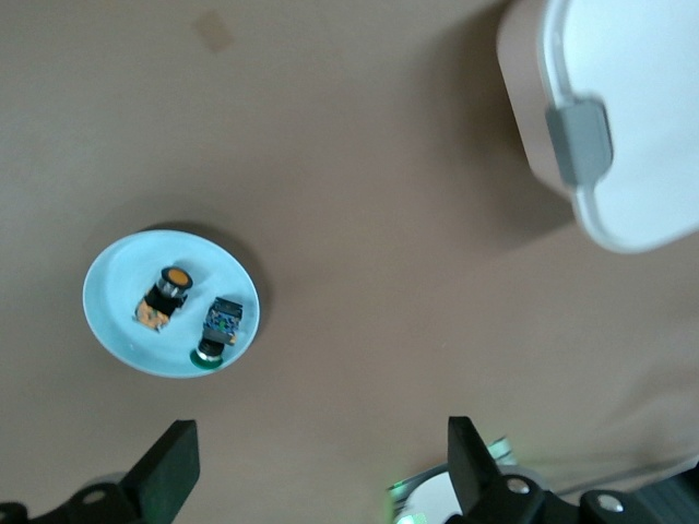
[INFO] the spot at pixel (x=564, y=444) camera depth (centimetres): 66.9
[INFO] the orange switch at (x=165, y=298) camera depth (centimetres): 44.5
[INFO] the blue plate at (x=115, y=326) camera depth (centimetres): 48.3
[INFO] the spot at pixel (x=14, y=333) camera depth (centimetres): 47.7
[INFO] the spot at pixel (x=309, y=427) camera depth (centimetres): 58.7
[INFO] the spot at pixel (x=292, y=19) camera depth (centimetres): 38.2
